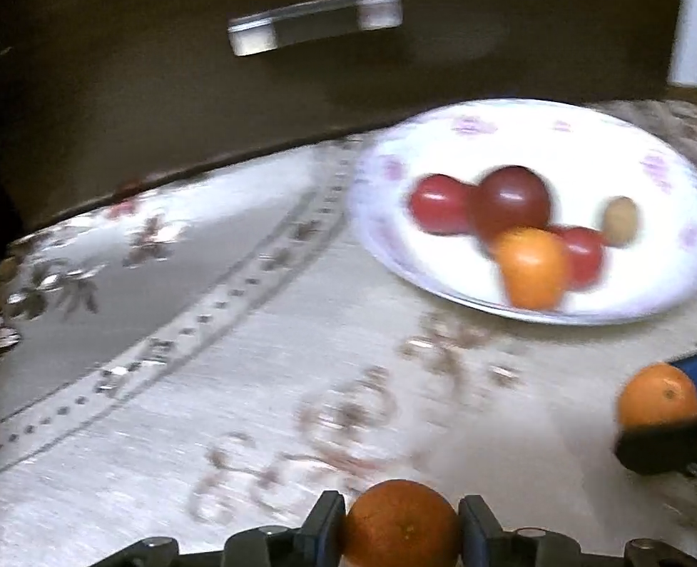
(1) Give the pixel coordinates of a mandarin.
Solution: (401, 548)
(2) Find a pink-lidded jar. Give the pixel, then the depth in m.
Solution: I can't tell, because I don't see any pink-lidded jar.
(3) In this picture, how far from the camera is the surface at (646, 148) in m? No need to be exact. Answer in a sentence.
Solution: The camera's distance to the surface at (646, 148) comes out to 0.26 m.
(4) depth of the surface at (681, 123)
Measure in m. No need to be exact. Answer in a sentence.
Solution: The range from the camera to the surface at (681, 123) is 0.34 m.
